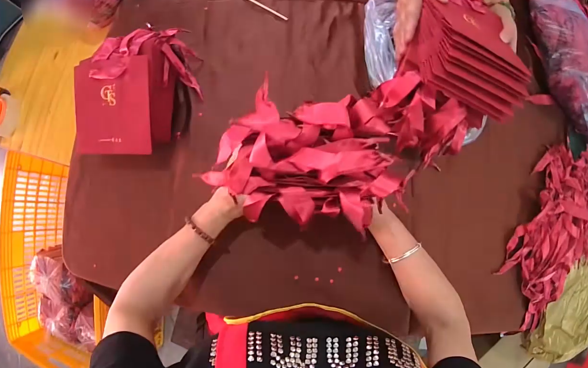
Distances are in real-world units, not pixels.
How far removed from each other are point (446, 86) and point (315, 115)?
0.178 metres

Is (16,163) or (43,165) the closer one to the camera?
(16,163)

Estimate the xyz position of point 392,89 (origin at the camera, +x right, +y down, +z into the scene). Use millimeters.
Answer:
(127, -124, 354)

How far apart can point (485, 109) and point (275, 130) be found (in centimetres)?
28.7

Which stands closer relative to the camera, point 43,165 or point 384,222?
point 384,222

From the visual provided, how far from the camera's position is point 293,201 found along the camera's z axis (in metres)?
0.288

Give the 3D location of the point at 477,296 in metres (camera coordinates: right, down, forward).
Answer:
(0.327, 0.189, 0.418)

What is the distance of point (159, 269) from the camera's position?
0.330 metres

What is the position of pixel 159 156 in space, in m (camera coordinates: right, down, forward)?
(-0.208, -0.045, 0.423)

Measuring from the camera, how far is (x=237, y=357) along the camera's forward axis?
201mm

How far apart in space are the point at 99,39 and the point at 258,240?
598mm

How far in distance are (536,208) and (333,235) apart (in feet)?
1.334

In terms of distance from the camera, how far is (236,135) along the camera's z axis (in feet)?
0.894

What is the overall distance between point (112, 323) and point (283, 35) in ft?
1.640

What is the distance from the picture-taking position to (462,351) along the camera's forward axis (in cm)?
27.2

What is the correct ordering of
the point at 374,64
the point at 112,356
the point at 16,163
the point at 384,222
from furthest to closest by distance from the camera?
the point at 16,163, the point at 374,64, the point at 384,222, the point at 112,356

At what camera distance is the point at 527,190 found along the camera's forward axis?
0.435 metres

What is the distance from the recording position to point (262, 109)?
0.264 meters

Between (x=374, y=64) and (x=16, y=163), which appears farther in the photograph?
(x=16, y=163)

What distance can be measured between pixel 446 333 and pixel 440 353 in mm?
28

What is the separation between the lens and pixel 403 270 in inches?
14.29

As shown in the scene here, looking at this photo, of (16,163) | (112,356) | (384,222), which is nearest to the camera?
(112,356)

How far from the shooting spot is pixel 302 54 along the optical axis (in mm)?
447
